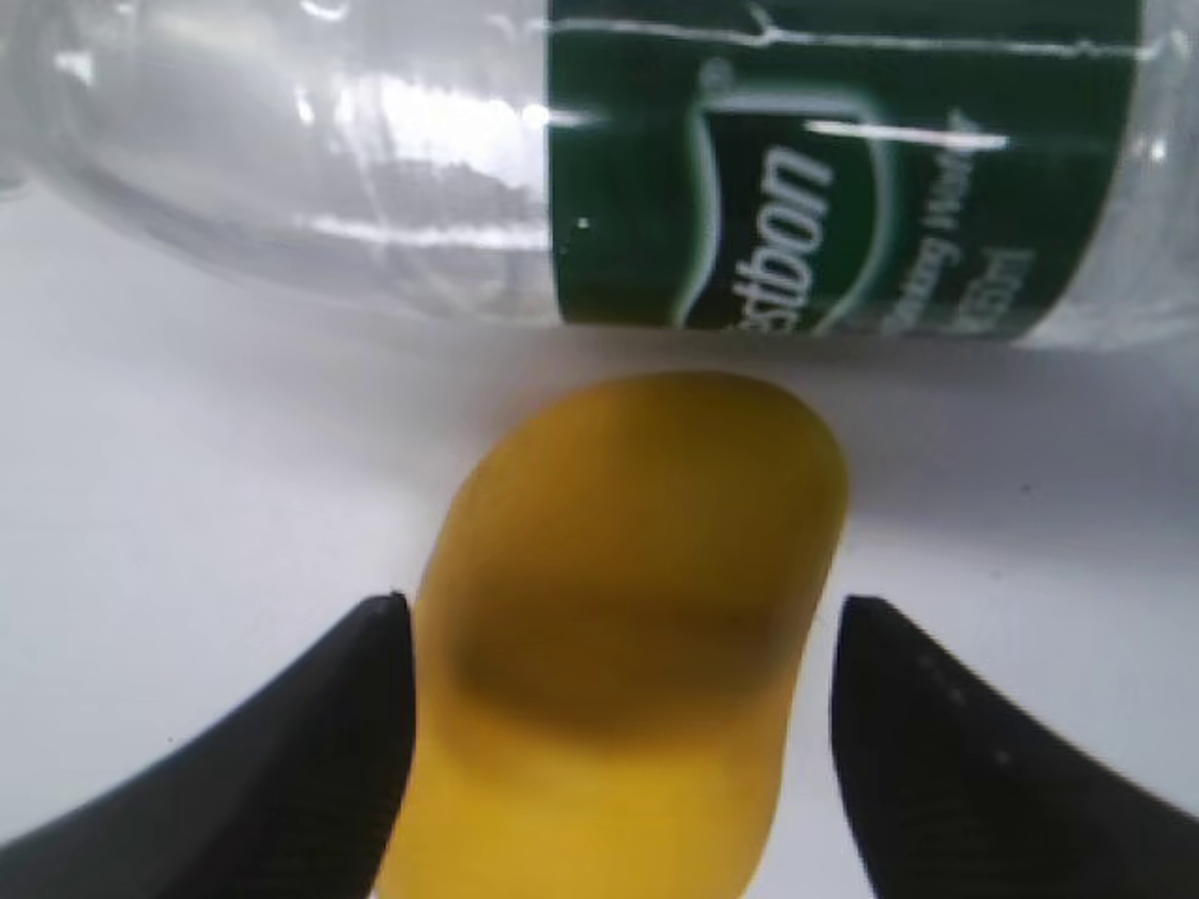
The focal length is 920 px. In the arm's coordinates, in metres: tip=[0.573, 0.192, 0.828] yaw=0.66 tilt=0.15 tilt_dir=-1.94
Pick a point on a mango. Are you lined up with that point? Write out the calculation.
Mango: pixel (637, 564)
Spot straight below the gripper: (629, 590)
Gap right in the picture ≈ 0.001 m
Gap up in the picture ≈ 0.003 m
Picture right, in the arm's axes = (cos(yaw), sin(yaw)) = (cos(0.66), sin(0.66)) = (0.790, 0.613)
Picture up, in the arm's axes = (-sin(yaw), cos(yaw)) = (-0.613, 0.790)
Move = gap right × picture right + gap up × picture up = 0.001 × (0.790, 0.613) + 0.003 × (-0.613, 0.790) = (-0.001, 0.003) m
New position = tip + move = (0.573, 0.192) + (-0.001, 0.003) = (0.572, 0.195) m
Distance to move = √((-0.001)² + 0.003²) = 0.003 m
Lined up (within 0.02 m)? 0.003 < 0.02, so yes
